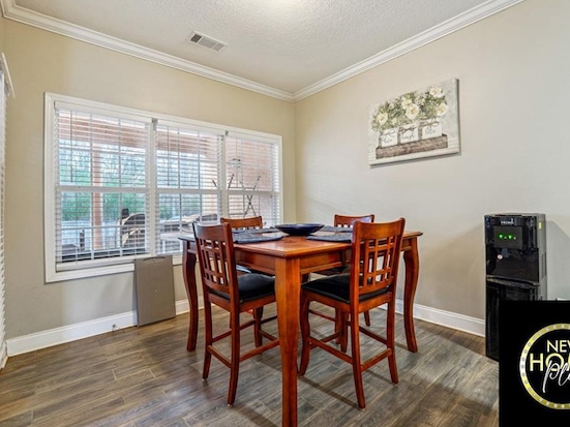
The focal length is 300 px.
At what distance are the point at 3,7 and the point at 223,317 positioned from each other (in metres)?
3.03

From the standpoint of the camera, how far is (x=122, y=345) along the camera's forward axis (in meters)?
2.47

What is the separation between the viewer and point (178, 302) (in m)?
3.17

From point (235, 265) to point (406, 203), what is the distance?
1.95 metres

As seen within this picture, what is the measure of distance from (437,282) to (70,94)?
11.9 ft

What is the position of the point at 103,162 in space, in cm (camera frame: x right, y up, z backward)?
(-165, 46, -283)

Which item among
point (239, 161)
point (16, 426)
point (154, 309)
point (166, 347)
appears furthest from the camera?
point (239, 161)

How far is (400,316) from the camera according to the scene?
2.87m

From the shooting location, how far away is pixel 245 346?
92.7 inches

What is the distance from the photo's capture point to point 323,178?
377 cm

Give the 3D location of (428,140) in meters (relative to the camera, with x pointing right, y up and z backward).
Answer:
(1.32, 0.67, -2.64)

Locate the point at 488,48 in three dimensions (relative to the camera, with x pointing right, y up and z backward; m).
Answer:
(1.63, 1.32, -2.29)

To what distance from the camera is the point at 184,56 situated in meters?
3.11

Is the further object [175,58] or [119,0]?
[175,58]

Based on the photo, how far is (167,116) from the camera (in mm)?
3114

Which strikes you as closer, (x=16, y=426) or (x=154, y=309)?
(x=16, y=426)

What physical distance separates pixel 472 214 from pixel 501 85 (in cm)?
103

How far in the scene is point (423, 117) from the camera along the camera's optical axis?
8.76ft

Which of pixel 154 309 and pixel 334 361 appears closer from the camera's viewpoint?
pixel 334 361

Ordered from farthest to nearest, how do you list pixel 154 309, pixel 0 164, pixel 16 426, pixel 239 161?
pixel 239 161 → pixel 154 309 → pixel 0 164 → pixel 16 426

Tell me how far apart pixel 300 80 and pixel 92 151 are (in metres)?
2.39

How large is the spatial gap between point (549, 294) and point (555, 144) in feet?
3.48

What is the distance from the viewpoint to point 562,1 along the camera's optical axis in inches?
76.2
